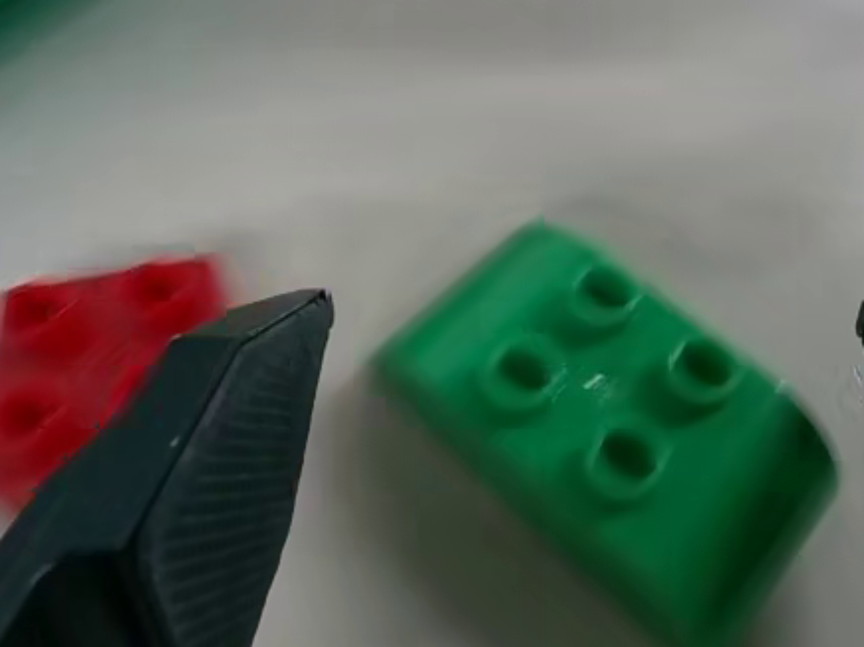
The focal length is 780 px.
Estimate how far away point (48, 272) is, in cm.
12.7
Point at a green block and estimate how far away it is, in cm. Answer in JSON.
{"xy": [604, 409], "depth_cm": 10.1}
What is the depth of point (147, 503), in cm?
5.7
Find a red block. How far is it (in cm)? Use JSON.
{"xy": [80, 360], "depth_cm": 10.5}
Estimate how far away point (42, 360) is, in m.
0.105
